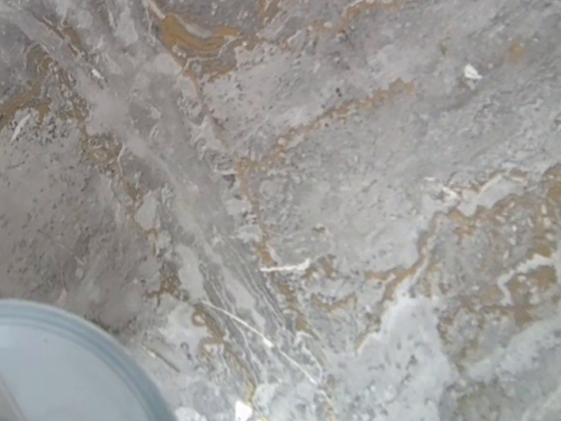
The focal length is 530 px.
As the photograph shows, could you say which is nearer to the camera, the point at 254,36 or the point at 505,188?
the point at 254,36

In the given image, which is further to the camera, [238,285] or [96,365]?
[238,285]

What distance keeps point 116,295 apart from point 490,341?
0.125 meters

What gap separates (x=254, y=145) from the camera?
192 millimetres

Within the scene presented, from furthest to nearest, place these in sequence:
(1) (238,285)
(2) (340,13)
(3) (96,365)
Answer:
1. (2) (340,13)
2. (1) (238,285)
3. (3) (96,365)

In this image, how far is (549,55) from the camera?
24.7cm

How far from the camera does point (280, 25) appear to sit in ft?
0.668

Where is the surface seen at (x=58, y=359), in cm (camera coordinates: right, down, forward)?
(-4.3, 2.8, 10.0)

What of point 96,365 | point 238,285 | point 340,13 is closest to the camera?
point 96,365

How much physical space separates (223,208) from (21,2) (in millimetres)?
96

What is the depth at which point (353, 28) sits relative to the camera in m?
0.216

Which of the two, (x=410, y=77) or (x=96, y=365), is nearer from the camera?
(x=96, y=365)

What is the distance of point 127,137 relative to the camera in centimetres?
17.3

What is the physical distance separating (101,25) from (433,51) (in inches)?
4.85

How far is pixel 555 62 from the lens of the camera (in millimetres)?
247

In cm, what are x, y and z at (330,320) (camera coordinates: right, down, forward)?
(1.3, 3.3, 19.2)

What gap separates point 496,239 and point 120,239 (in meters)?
0.130

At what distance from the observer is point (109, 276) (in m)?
0.163

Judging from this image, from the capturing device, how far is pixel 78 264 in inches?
6.29

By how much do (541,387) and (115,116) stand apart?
16.1 cm

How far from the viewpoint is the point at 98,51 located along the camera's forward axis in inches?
6.83

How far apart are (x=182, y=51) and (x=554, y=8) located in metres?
0.148

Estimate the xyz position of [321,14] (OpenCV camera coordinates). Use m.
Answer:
(0.013, -0.068, 0.211)
